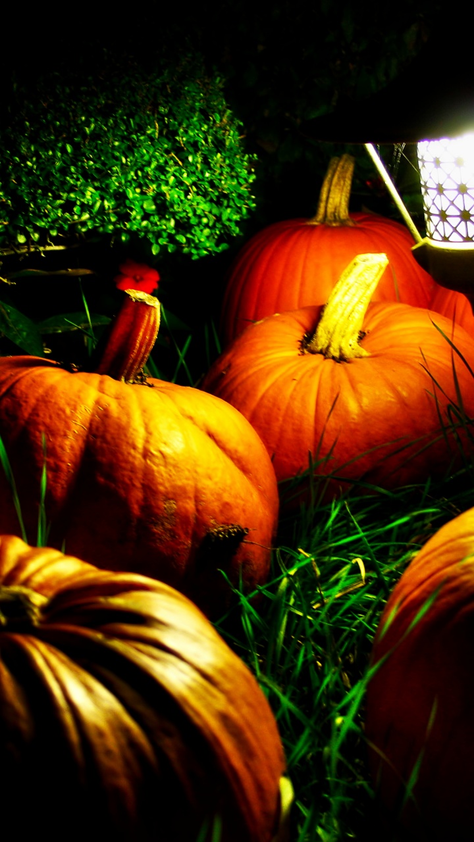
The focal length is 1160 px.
What's the pumpkin stem at (347,310)'s width? I need it in centimeters. 3.8 cm
Camera-to-pumpkin at (318,259) range? I need it in centimeters. 131.3 cm
Need to know how long the pumpkin stem at (347,310) is before moving on. I need it in centimeters. 10.6 cm
